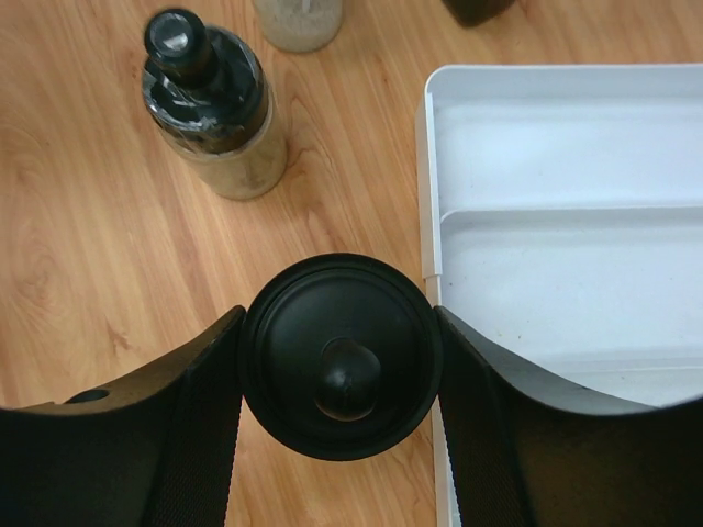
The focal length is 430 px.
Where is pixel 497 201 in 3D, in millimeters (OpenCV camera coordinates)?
(108, -43, 304)

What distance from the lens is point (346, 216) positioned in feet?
0.99

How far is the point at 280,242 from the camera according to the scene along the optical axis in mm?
299

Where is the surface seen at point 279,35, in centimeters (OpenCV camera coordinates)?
(-4.7, -15.9, 29.7)

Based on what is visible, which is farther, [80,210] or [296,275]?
[80,210]

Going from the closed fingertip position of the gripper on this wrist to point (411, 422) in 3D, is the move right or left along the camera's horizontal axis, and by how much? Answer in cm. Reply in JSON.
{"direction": "right", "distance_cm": 2.0}

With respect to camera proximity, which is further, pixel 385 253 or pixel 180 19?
pixel 385 253

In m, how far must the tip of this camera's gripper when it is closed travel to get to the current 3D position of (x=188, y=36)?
0.12

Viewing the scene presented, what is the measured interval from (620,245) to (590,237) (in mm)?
22

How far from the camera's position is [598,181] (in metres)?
0.31

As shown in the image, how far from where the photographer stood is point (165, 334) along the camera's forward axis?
29.0 centimetres

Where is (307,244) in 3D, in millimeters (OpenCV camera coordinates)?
(-28, -12, 300)

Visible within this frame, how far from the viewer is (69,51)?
31.0 cm

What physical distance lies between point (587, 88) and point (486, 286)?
0.16 meters

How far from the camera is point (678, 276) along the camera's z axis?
30.0 centimetres

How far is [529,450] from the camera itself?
0.231ft

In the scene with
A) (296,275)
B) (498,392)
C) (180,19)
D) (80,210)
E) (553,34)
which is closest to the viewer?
(498,392)

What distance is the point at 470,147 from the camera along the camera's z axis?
308mm

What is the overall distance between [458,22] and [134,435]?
349 millimetres

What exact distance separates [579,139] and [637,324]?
5.46 inches

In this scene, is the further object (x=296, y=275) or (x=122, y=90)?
(x=122, y=90)

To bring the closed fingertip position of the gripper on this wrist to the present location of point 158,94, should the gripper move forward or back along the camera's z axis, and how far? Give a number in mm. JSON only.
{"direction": "forward", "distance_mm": 45}

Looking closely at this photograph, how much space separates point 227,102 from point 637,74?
0.27m

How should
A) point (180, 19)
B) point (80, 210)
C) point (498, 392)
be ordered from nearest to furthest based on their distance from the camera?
point (498, 392) → point (180, 19) → point (80, 210)

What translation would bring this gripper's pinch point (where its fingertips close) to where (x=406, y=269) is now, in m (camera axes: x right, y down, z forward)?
(0.043, -0.015, 0.151)

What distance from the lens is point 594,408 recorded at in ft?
0.21

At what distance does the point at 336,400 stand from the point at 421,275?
0.694ft
